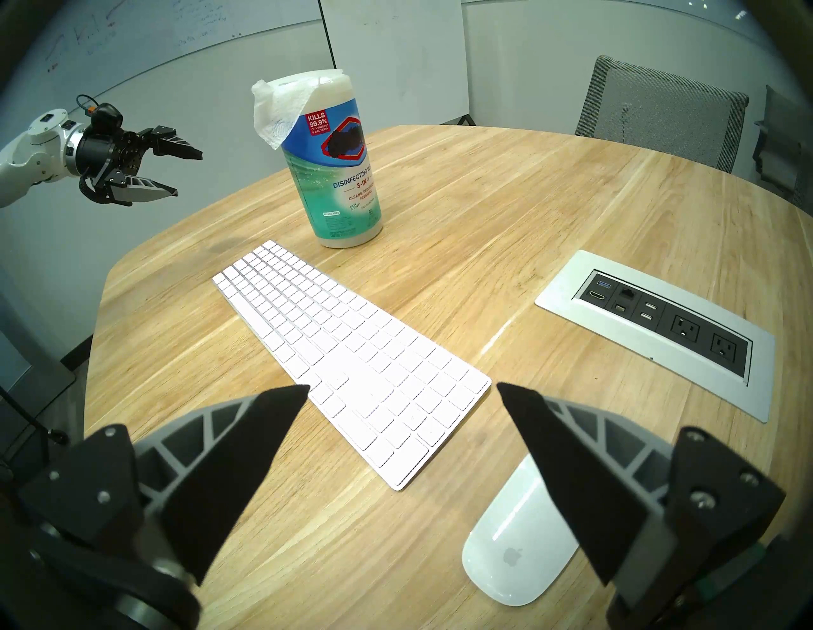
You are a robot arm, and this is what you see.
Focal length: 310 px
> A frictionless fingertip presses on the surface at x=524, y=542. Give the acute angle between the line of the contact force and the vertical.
about 6°
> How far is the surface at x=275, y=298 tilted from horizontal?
about 3°
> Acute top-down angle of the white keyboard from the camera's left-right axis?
about 44°
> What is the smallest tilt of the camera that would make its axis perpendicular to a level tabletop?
about 45°
